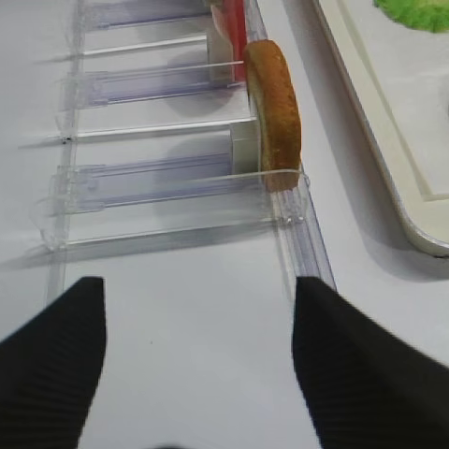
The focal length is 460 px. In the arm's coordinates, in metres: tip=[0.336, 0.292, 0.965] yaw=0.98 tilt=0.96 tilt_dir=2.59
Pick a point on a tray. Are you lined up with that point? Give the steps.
Tray: pixel (445, 224)
Spot straight below the gripper: (218, 413)
Error right in the picture ≈ 0.157 m
Error up in the picture ≈ 0.114 m
Picture right, in the arm's axes = (cos(yaw), sin(yaw)) = (cos(0.98), sin(0.98)) = (0.557, 0.830)
Picture up, in the arm's axes = (-sin(yaw), cos(yaw)) = (-0.830, 0.557)
Move = error right × picture right + error up × picture up = 0.157 × (0.557, 0.830) + 0.114 × (-0.830, 0.557) = (-0.007, 0.194) m
New position = tip + move = (0.336, 0.292) + (-0.007, 0.194) = (0.329, 0.486) m
Length of the move = √((-0.007)² + 0.194²) = 0.194 m
Lined up (within 0.02 m)? 0.194 ≥ 0.02, so no
